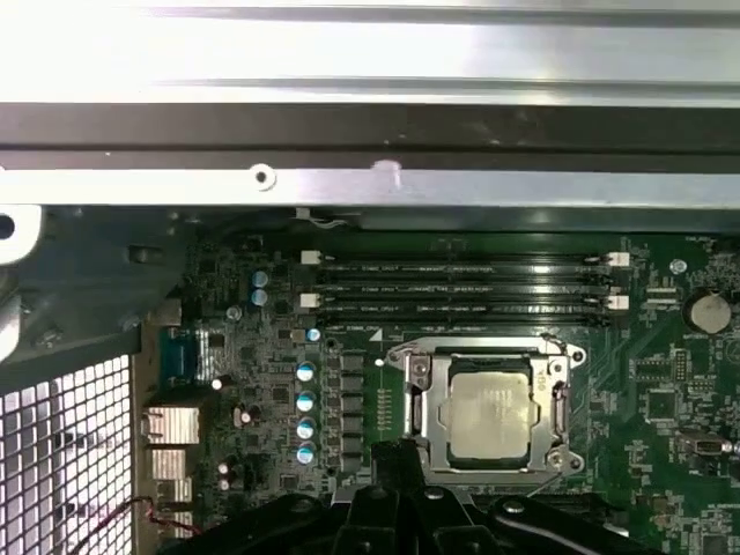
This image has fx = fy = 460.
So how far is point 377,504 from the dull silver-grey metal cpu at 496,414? 139 millimetres
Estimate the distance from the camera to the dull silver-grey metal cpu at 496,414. 227 millimetres
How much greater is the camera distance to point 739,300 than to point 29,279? 132 millimetres
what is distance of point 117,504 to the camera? 187 millimetres
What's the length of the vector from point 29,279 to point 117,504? 128 millimetres
